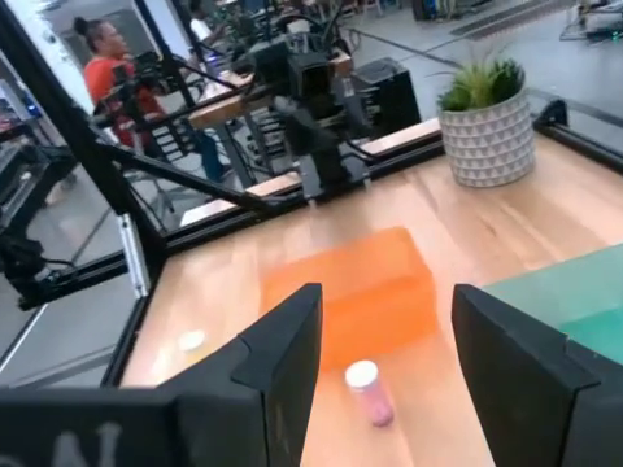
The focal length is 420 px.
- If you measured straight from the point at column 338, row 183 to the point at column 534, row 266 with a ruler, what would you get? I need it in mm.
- 397 mm
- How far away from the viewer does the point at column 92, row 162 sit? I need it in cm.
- About 73.5 cm from the camera.
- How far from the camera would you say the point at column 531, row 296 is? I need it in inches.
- The camera is 14.6 in from the point at column 531, row 296.
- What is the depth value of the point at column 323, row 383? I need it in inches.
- Its depth is about 17.2 in.
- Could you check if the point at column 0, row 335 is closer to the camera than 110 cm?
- No.
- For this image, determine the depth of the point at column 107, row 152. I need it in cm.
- Roughly 73.3 cm from the viewpoint.
